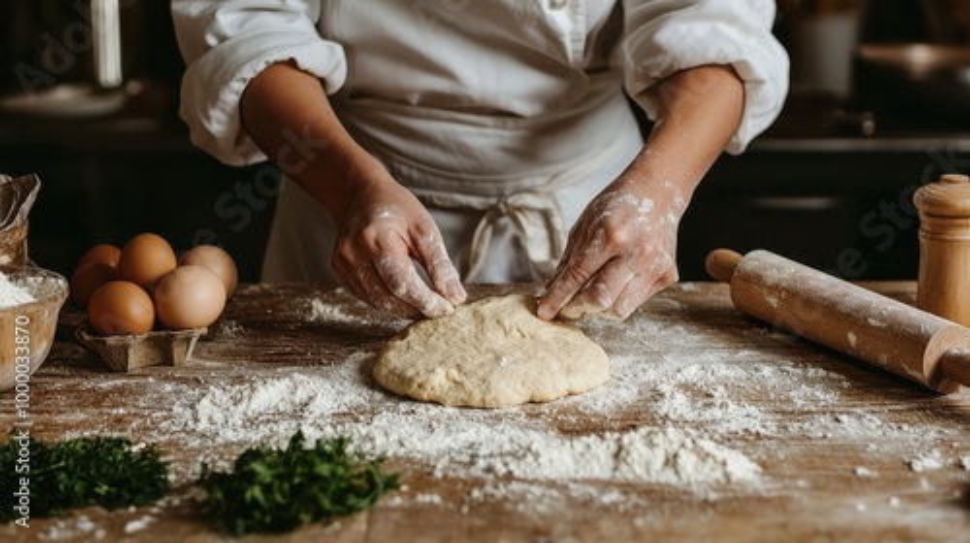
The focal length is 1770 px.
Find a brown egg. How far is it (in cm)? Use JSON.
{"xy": [189, 297], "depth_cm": 127.0}
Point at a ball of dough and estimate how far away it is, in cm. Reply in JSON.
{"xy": [491, 357], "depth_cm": 124.9}
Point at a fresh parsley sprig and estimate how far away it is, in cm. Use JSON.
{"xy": [293, 485], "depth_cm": 104.8}
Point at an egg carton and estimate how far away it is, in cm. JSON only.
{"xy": [142, 348], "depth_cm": 126.8}
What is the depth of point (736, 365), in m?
1.287
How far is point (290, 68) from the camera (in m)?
1.433
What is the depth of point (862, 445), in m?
1.142
